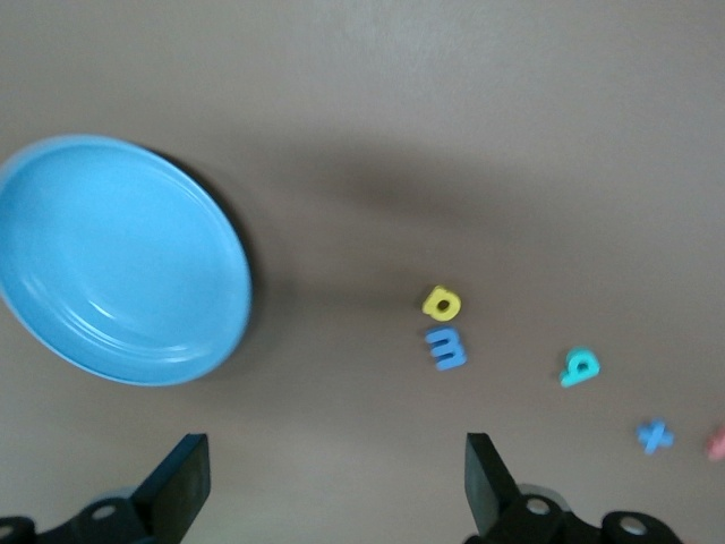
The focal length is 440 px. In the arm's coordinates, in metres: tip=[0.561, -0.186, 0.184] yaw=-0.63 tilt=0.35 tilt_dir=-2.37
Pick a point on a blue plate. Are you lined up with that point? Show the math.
Blue plate: at (119, 262)
Where the gripper would land: (366, 254)
Gap right in the image ~ -0.195 m
Gap up in the image ~ -0.006 m
Image right, in the arm's axes = (cos(yaw), sin(yaw)) = (cos(-0.63), sin(-0.63)) = (0.808, -0.589)
Image up, in the arm's axes = (-sin(yaw), cos(yaw)) = (0.589, 0.808)
Move = gap right * image right + gap up * image up = -0.195 * (0.808, -0.589) + (-0.006) * (0.589, 0.808) = (-0.161, 0.110) m
Target = tip + move = (0.561, -0.186) + (-0.161, 0.110) = (0.400, -0.076) m
Distance to move = sqrt((-0.161)**2 + 0.110**2) = 0.195 m
Lined up (within 0.02 m)? 0.195 >= 0.02, so no
